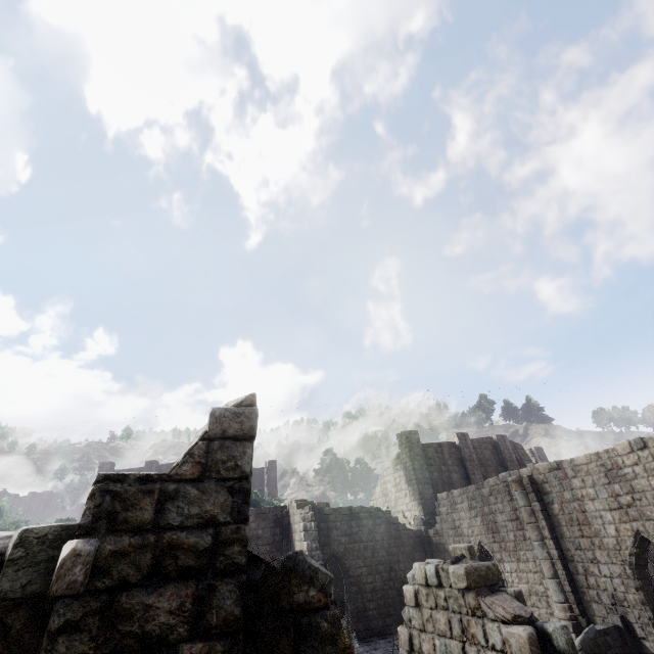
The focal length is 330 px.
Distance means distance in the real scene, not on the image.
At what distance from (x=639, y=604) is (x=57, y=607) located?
1724 cm

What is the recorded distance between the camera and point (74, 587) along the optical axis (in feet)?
7.54

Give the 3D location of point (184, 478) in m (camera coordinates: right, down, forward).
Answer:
(-1.27, 1.36, 2.92)

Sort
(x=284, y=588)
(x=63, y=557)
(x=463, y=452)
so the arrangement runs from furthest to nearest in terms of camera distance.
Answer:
(x=463, y=452), (x=284, y=588), (x=63, y=557)

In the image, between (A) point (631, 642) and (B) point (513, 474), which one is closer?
(A) point (631, 642)

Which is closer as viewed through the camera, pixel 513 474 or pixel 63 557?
pixel 63 557

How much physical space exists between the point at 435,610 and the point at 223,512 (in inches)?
269

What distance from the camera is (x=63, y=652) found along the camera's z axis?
2.15 meters

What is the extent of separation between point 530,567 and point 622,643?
3981 millimetres

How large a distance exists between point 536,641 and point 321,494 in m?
81.4

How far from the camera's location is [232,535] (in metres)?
2.80

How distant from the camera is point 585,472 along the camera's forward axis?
43.8 ft

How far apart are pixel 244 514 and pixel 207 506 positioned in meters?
0.33

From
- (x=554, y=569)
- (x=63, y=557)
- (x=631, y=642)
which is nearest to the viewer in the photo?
(x=63, y=557)

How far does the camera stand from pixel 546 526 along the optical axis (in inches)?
561

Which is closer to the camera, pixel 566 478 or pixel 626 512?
pixel 626 512

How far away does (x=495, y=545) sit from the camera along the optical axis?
17000 millimetres

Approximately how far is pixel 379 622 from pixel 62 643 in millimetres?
23231

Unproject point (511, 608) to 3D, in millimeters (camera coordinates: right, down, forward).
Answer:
(3111, 4749, 5516)

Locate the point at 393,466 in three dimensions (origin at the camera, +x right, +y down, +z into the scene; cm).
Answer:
(564, 1174, 2753)

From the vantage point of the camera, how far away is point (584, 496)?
1330cm

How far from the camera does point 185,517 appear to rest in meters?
2.77

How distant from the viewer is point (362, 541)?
69.2 feet
